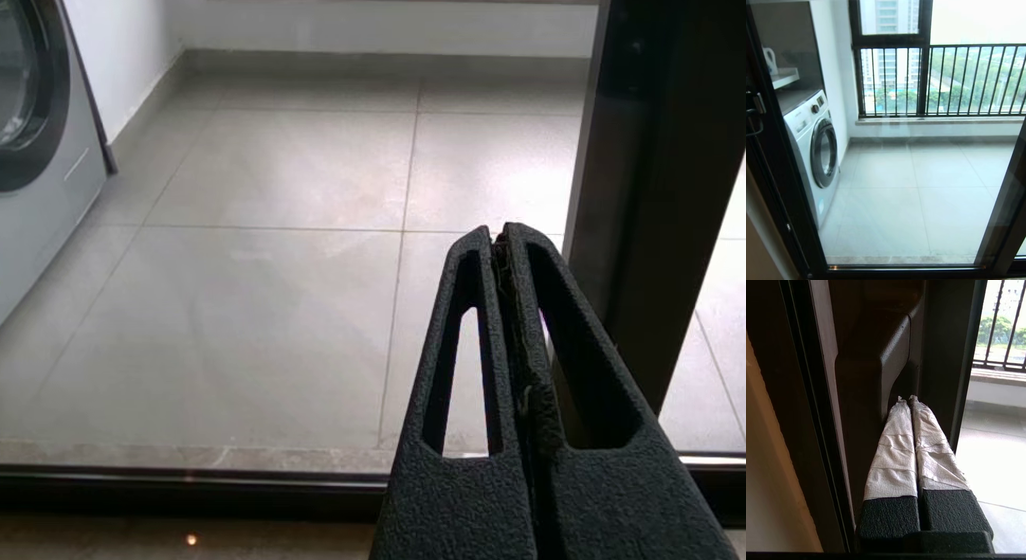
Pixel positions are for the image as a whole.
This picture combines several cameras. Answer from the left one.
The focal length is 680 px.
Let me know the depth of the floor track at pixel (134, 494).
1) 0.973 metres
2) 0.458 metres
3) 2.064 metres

1

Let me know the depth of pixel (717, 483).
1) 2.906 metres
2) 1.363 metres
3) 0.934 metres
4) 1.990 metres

3

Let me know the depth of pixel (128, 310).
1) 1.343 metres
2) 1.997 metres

1

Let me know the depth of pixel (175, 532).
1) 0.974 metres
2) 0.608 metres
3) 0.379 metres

1

